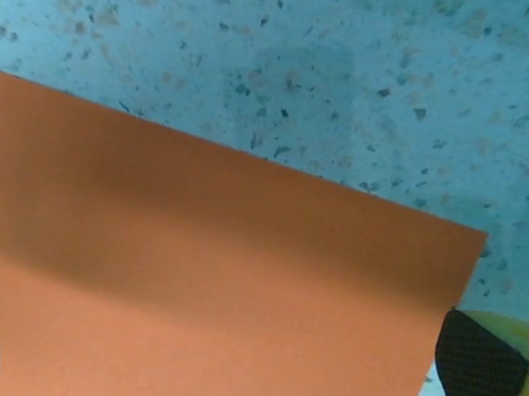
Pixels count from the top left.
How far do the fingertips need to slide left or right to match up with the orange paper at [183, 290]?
left by 0.007 meters
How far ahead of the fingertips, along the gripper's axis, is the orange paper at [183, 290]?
about 0.018 meters
